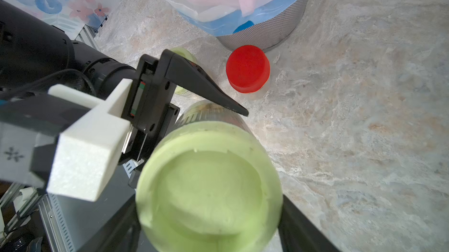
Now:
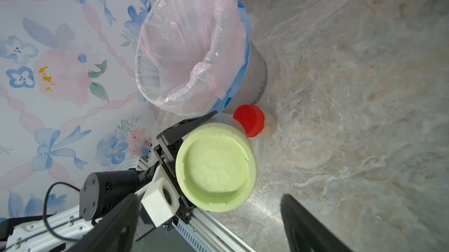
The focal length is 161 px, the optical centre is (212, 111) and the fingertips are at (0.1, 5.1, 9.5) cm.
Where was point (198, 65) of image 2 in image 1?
out of view
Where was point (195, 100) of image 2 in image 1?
out of view
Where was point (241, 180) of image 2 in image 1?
[248, 222]
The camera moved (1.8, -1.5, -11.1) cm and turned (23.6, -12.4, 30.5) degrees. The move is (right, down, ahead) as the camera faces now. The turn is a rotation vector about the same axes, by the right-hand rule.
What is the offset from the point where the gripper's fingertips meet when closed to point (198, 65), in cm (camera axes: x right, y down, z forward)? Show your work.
In image 1: out of view, so can't triangulate
Estimated depth: about 25.7 cm
Right of the camera: about -2.2 cm
Down from the camera: about -6.8 cm
From the fingertips = (right, down, depth) - fingertips = (-2.2, -6.8, 25.7) - (0.1, 5.1, 9.5) = (-2.3, -11.9, 16.2) cm
Between the fingers? no
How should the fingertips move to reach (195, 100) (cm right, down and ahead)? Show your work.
In image 1: out of view, so can't triangulate
Estimated depth: about 29.6 cm
Right of the camera: about -3.0 cm
Down from the camera: about -1.7 cm
From the fingertips = (right, down, depth) - fingertips = (-3.0, -1.7, 29.6) - (0.1, 5.1, 9.5) = (-3.1, -6.8, 20.1) cm
Between the fingers? no
